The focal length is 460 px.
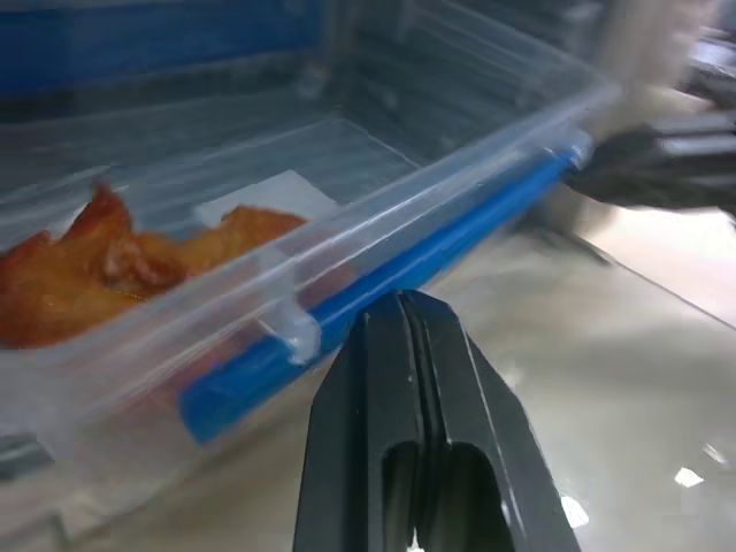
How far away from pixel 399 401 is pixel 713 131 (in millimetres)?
161

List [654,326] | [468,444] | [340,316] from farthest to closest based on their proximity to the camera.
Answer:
[654,326]
[340,316]
[468,444]

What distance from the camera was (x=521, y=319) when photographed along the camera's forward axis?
0.682ft

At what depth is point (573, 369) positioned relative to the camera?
18.8 centimetres

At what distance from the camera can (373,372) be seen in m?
0.07

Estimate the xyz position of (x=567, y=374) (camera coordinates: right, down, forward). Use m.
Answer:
(0.082, 0.040, 0.185)

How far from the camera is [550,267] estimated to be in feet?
0.79

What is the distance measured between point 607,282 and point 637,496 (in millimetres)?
119

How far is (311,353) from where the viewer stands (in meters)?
0.08

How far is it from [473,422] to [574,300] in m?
0.18

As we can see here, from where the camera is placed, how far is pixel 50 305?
0.391 feet

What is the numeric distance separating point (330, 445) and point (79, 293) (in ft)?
0.33

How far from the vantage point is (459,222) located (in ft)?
0.38

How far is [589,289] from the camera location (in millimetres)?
230

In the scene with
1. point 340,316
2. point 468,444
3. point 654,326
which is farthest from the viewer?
point 654,326

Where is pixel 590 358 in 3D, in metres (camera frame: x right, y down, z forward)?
(0.096, 0.035, 0.194)

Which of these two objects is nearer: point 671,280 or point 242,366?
point 242,366

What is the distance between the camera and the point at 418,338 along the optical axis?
0.07 m

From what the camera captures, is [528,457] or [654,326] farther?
[654,326]

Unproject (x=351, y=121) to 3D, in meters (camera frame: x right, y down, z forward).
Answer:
(-0.010, -0.096, 0.278)

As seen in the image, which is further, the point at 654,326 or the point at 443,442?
the point at 654,326

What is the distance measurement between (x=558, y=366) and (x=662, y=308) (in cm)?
7.9

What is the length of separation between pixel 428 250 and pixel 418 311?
2.9cm
